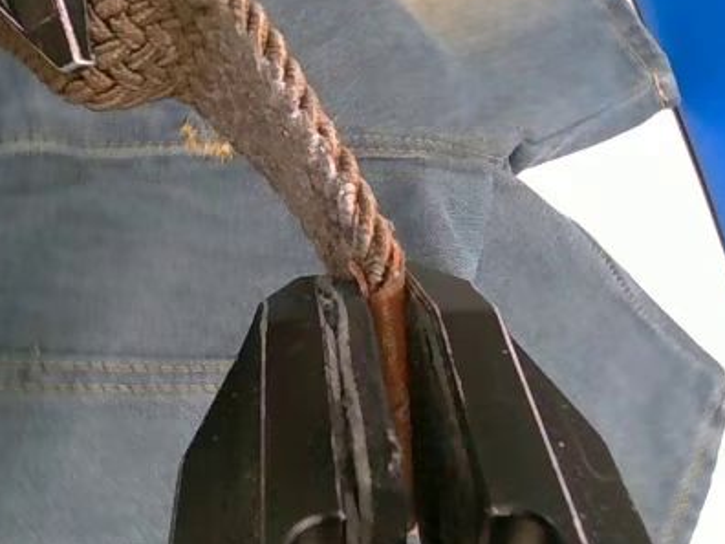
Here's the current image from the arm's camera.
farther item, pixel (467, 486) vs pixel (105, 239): pixel (105, 239)
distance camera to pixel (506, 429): 6.6 centimetres
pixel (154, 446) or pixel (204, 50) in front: pixel (204, 50)
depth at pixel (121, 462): 19.9 centimetres
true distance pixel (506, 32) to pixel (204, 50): 28.7 centimetres
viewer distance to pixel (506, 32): 36.4 centimetres
